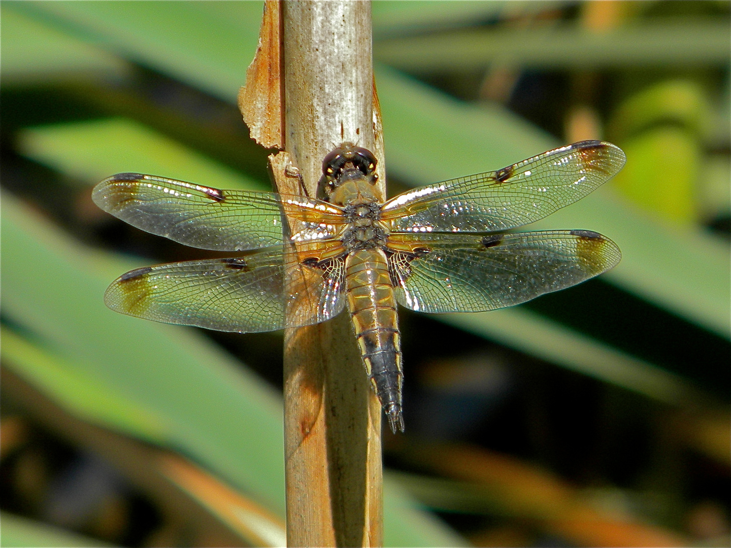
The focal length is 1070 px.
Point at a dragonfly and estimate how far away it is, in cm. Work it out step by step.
Pixel: (362, 250)
Edge pixels: (106, 290), (607, 239)
Size in the image = sqrt((607 - 106)^2 + (290 - 239)^2) = 504 px
Real size ≈ 7.1 cm
Depth = focal length * real size / size in the image = 1070 * 7.1 / 504 = 15.1 cm
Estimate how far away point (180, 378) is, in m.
0.157
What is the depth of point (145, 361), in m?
0.158
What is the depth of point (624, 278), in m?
0.171
